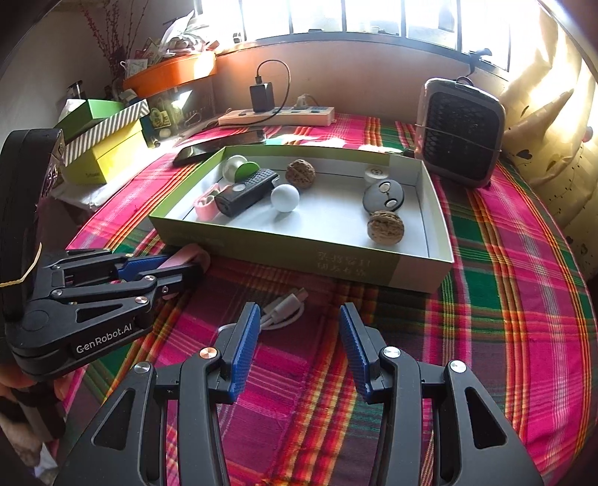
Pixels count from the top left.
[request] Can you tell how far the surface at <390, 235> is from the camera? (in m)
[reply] 0.16
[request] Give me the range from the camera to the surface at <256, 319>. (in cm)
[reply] 11
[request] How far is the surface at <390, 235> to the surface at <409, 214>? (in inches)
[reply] 2
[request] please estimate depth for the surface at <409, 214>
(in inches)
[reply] 8
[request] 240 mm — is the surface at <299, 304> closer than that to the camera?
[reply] Yep
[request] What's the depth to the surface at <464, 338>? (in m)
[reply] 0.12
